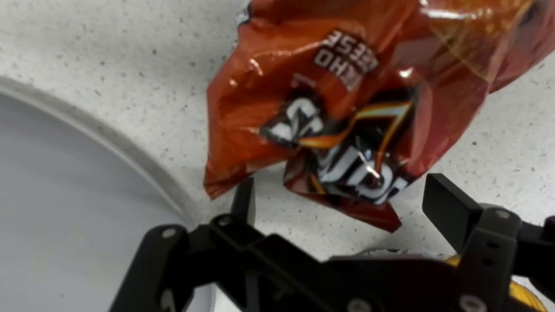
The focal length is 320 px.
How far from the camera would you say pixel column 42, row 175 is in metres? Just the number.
0.179

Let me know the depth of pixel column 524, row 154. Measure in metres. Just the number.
0.163

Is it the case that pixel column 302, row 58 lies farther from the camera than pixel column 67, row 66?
No

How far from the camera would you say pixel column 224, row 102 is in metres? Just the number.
0.103

